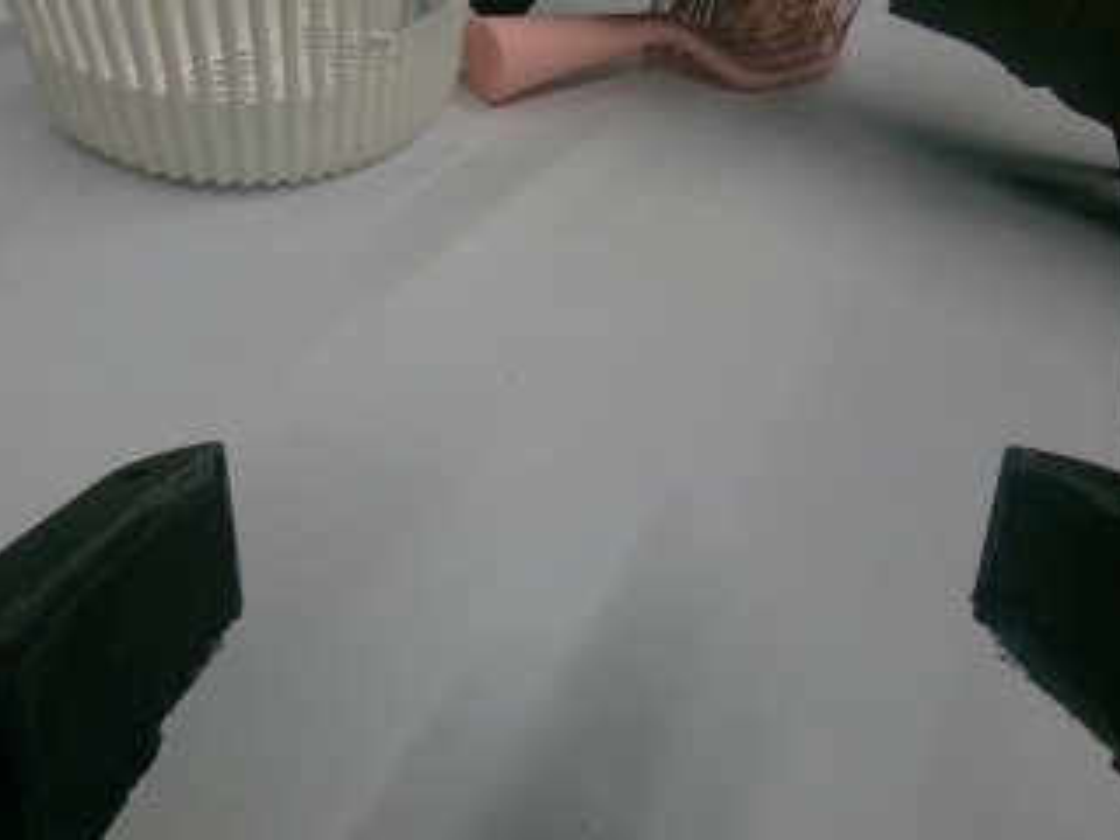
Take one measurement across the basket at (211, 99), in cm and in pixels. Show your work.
True span ≈ 12.7 cm
Opposite edges: (43, 92), (449, 92)
Apparent span = 449 - 43 = 406 px
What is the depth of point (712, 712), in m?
0.159
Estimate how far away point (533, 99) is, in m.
0.318
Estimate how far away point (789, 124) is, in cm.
34.7
